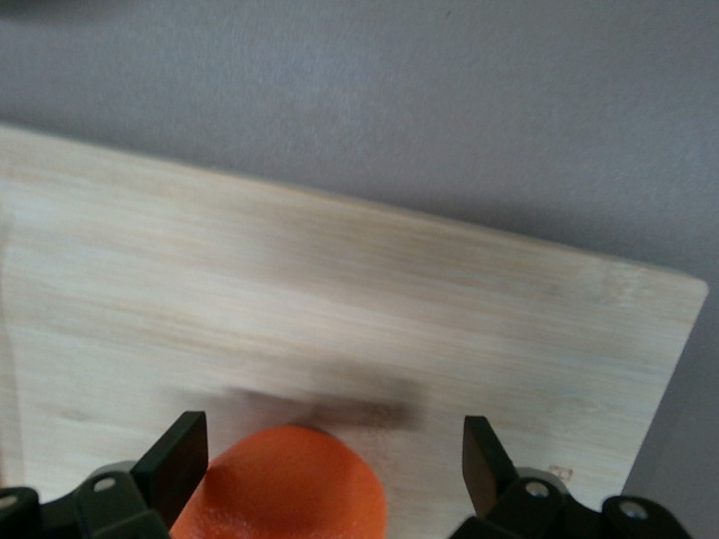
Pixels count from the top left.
alignment offset from the gripper's centerline to the orange	14 millimetres left / 3 millimetres down
the orange depth (from camera)	141 millimetres
